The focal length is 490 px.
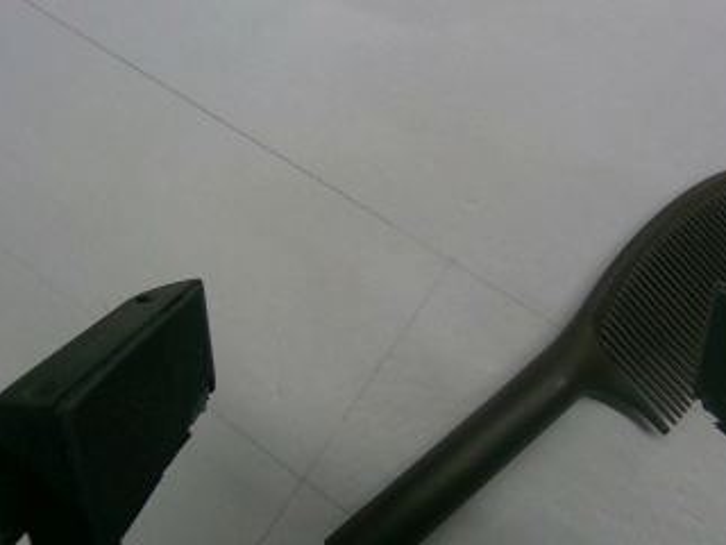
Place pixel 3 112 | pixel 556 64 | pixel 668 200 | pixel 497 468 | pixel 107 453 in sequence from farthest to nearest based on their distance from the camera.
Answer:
pixel 3 112
pixel 556 64
pixel 668 200
pixel 497 468
pixel 107 453

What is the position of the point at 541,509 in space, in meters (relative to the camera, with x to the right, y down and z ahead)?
(0.058, 0.077, 0.154)

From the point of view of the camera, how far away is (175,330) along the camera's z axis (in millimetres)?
83

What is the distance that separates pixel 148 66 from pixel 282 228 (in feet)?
0.327

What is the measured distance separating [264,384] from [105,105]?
5.50 inches

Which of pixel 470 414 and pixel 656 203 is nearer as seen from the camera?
pixel 470 414

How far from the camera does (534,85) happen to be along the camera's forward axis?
19.5cm

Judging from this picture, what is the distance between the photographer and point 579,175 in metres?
0.182

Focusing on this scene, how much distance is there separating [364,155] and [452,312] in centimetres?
7.2

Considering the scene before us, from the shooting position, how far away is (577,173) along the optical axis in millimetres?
182

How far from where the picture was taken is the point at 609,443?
0.512 feet

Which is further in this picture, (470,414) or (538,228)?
(538,228)

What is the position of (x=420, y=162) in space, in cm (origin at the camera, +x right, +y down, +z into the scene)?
(2.3, -4.3, 19.2)

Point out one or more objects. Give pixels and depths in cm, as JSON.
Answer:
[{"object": "long handle", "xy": [493, 437], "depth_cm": 14.8}]

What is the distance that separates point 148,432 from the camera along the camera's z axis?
7.5 centimetres

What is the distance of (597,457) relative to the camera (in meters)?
0.155

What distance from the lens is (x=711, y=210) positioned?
16.6cm

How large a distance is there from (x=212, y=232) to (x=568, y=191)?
0.137 meters
